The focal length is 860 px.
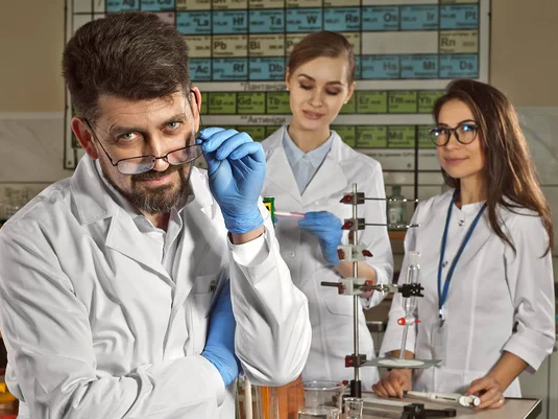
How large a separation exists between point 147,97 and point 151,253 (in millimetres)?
296

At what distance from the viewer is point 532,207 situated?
2.48m

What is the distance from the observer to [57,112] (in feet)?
15.7

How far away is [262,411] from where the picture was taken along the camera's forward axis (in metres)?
1.79

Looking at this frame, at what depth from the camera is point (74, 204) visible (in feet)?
5.11

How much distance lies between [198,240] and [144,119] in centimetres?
28

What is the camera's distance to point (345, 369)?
9.07 ft

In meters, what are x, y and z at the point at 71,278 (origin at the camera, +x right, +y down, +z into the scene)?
(-0.36, 0.12, 1.49)

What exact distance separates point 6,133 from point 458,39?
2.53m

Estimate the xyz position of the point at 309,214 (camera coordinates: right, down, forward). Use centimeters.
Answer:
(9, 2, 261)

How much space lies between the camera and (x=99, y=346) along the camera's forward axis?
1491 millimetres

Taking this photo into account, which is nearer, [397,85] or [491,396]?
[491,396]

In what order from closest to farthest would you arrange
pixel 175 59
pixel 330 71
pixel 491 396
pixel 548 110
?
pixel 175 59 < pixel 491 396 < pixel 330 71 < pixel 548 110

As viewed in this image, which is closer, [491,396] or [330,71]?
[491,396]

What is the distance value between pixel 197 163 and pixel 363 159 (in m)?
1.94

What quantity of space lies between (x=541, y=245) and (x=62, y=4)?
10.8 feet

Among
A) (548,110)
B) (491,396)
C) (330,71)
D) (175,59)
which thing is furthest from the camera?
(548,110)

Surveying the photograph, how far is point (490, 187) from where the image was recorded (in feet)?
8.22

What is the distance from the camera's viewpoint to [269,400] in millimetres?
1783

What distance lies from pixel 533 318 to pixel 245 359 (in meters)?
1.11

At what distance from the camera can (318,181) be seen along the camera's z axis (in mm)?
2840

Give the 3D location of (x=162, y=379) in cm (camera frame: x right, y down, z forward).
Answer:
(-20, 29, 147)

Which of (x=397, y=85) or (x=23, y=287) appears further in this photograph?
(x=397, y=85)
